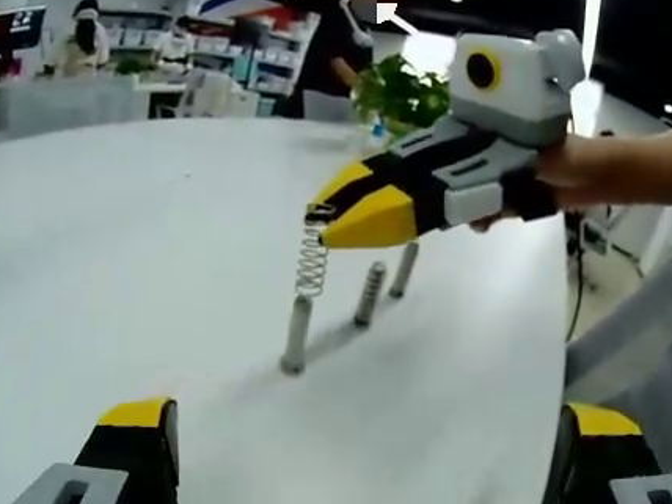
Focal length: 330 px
Measured from the camera, the farther of point x=642, y=322 and the spring located at x=313, y=256 is point x=642, y=322.
Measured from the camera, the farther of point x=628, y=302 and point x=550, y=184 is point x=628, y=302.
Measured from the camera, the farther of point x=280, y=261 and point x=597, y=77 is point x=597, y=77.
Measured from the camera, the farther of point x=639, y=327 and point x=492, y=131 is point x=639, y=327.
